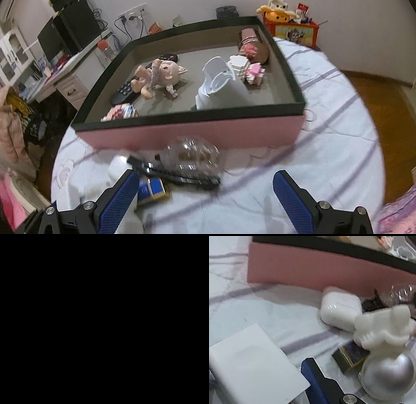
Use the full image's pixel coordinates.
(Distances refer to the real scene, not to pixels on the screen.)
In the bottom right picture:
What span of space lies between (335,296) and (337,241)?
0.049 meters

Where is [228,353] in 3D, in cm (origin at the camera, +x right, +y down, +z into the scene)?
(-4.3, 1.9, 9.4)

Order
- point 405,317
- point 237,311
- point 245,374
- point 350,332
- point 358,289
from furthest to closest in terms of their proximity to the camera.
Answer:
point 358,289, point 350,332, point 237,311, point 405,317, point 245,374

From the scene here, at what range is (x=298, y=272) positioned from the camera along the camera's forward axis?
0.174 m

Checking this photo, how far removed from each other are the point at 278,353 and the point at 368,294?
14.5 centimetres

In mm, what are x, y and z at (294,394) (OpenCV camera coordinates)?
(-8, 38, 94)

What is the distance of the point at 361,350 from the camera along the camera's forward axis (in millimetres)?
156

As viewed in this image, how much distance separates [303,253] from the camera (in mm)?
160

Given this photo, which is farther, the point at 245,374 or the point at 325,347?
the point at 325,347

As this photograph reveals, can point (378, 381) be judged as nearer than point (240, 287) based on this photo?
Yes

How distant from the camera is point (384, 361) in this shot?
0.419 feet

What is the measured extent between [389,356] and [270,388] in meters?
0.083

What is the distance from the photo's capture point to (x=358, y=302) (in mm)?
181

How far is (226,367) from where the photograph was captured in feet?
0.295

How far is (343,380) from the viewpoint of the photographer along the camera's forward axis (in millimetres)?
145

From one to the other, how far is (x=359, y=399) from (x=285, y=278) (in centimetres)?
13.0

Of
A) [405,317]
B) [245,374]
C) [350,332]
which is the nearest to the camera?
[245,374]

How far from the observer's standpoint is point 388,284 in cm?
20.6

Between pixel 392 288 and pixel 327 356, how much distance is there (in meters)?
0.119

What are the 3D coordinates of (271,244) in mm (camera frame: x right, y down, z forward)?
(-31, -62, 147)

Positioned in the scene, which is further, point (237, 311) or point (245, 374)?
point (237, 311)

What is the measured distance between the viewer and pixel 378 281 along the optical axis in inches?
7.89

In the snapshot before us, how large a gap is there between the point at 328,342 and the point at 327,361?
0.017 meters
